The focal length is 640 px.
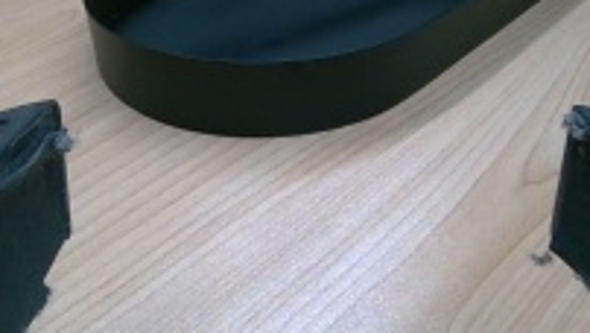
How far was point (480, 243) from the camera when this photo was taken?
18.9 cm

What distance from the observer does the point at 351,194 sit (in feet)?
0.672

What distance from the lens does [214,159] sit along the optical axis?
8.62 inches

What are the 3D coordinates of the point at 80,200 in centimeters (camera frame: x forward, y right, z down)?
(20.4, -7.0, 1.1)

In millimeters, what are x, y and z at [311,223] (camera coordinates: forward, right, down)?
(196, 4, 17)

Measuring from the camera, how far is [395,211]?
200 mm

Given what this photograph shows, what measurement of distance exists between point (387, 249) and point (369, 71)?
0.067 meters

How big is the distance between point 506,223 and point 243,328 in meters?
0.084

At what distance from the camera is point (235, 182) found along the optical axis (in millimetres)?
210

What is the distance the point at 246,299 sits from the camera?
175mm

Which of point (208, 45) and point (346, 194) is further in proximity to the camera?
point (208, 45)

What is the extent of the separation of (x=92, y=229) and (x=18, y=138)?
0.395ft

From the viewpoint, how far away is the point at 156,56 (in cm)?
21.7

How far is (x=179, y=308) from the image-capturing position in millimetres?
172

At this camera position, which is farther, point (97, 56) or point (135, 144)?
point (97, 56)

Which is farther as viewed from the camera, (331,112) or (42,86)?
(42,86)

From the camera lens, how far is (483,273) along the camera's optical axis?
0.595ft

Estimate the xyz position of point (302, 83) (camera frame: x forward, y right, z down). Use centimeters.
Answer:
(21.6, 0.2, -2.9)

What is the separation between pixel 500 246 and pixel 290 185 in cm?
6.5

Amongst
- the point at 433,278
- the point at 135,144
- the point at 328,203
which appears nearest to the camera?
the point at 433,278

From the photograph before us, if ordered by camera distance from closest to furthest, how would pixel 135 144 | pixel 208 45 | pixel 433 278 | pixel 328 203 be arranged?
pixel 433 278
pixel 328 203
pixel 135 144
pixel 208 45

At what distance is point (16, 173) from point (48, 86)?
196mm

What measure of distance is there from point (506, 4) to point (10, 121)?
0.241m
